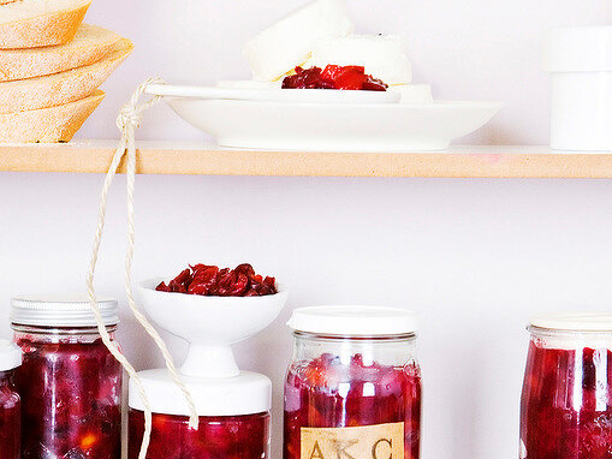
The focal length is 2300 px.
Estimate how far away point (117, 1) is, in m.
1.49
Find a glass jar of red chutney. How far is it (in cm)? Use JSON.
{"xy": [352, 416], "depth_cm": 138.7}
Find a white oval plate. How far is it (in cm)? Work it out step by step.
Pixel: (331, 124)
Edge pixels: (170, 106), (485, 124)
Size in the image = √((485 - 170)² + (124 - 106)²) = 316 px
Actual size ≈ 18.7 cm
Depth = focal length · actual size / size in the image = 2300 · 18.7 / 316 = 136.1 cm
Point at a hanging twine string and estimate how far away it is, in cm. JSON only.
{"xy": [126, 151], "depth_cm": 135.9}
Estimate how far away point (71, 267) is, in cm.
152.2
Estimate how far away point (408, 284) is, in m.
1.54
